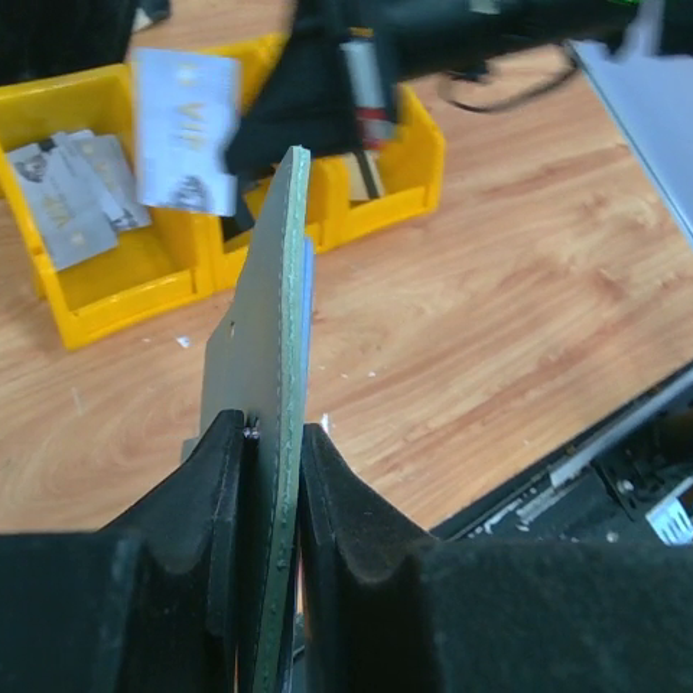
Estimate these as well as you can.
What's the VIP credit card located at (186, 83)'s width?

The width across the VIP credit card located at (186, 83) works out to 5.1 cm.

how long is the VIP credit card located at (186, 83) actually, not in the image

Physically, the VIP credit card located at (186, 83) is about 8.1 cm in length.

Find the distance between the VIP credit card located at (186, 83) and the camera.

The VIP credit card located at (186, 83) is at a depth of 32.7 cm.

